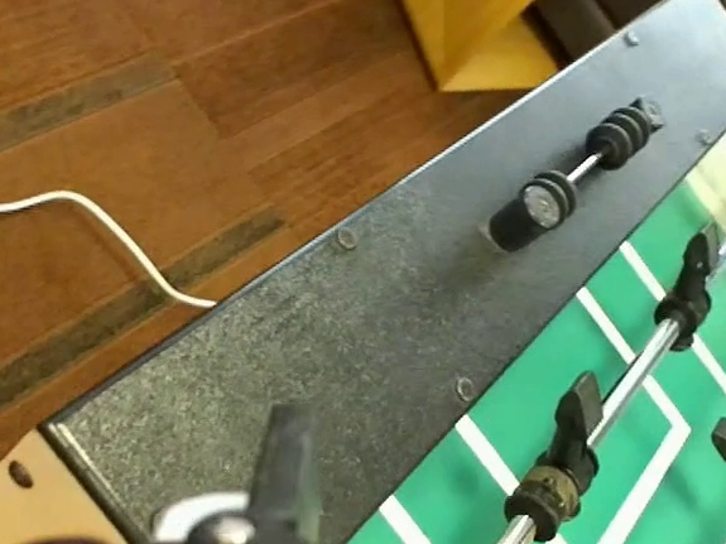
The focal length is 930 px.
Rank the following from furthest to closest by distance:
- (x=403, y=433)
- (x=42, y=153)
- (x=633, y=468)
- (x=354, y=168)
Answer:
(x=354, y=168)
(x=42, y=153)
(x=633, y=468)
(x=403, y=433)

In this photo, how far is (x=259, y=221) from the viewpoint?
5.976 feet

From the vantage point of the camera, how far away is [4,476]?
0.40m

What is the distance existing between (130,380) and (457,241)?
224mm

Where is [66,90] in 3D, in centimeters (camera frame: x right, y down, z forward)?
(-52.7, -32.1, 169.6)

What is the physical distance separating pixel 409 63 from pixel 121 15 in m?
0.76

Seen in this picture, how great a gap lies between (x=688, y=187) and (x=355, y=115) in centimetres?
126.4

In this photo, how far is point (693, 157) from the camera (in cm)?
74.8

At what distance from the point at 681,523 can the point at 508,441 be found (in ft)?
0.61

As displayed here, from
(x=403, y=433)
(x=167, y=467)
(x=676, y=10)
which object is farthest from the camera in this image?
(x=676, y=10)

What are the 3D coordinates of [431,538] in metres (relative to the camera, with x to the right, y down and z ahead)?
(0.044, 0.173, 0.591)

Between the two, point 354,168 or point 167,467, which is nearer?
point 167,467

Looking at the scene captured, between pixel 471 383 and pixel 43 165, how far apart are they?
50.27 inches

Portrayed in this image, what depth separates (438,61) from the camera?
2.38 meters

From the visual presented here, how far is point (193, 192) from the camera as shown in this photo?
1762mm

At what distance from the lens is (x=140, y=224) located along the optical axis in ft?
5.43

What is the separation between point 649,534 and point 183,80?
1.42 meters

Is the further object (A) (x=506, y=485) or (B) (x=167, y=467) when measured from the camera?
(A) (x=506, y=485)

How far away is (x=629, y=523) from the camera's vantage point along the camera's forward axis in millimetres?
704

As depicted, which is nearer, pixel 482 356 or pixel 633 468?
pixel 482 356

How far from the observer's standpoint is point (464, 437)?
64.6 cm

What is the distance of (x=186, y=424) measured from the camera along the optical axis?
0.39 meters

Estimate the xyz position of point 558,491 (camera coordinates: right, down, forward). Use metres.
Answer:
(0.115, 0.129, 0.533)
